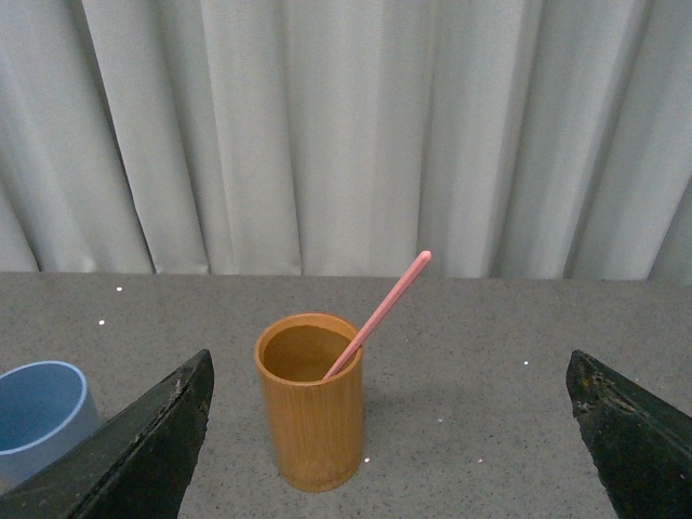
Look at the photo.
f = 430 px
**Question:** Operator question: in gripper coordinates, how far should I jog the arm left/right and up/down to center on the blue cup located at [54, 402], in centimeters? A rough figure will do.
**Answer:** Shift 25 cm to the left and 21 cm down.

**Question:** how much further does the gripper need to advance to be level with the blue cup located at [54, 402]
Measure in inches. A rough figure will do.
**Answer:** That'd be 7 in.

